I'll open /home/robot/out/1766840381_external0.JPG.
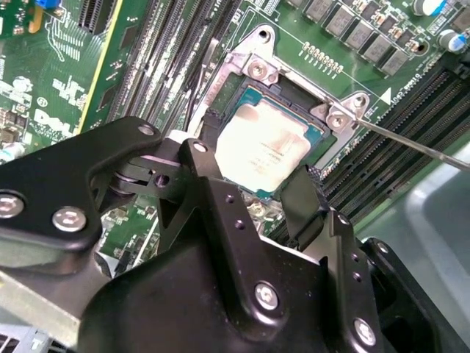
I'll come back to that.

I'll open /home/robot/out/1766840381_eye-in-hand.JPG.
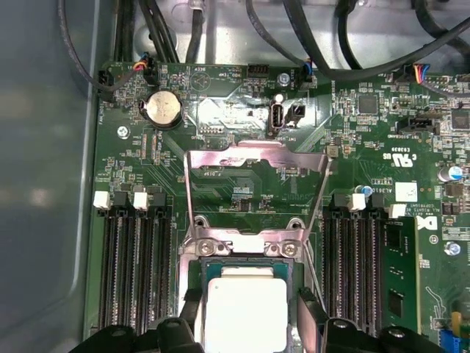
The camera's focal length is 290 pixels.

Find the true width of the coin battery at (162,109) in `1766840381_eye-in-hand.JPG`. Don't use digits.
Twenty-one millimetres
